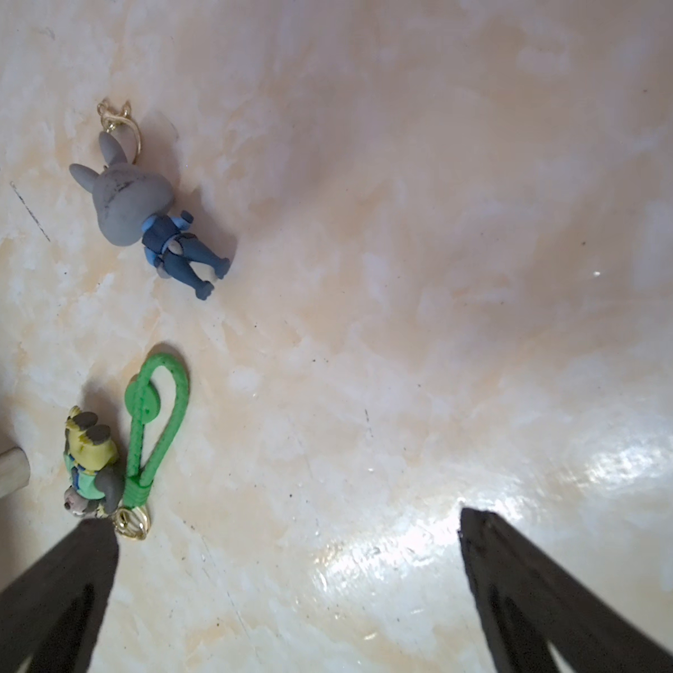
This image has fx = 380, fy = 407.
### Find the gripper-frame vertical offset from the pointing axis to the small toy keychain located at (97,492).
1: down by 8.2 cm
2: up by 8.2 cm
1

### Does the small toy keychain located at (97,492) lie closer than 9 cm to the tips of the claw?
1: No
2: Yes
1

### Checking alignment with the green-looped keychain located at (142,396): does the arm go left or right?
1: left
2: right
1

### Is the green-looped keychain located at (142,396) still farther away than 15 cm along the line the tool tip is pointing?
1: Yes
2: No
2

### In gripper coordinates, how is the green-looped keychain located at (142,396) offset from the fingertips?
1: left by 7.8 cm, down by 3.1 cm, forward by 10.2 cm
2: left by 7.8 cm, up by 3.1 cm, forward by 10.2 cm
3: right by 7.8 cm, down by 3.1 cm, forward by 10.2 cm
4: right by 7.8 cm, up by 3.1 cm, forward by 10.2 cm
1

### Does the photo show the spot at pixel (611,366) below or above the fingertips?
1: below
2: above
2

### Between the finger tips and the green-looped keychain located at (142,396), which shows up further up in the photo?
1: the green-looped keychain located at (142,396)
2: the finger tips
1

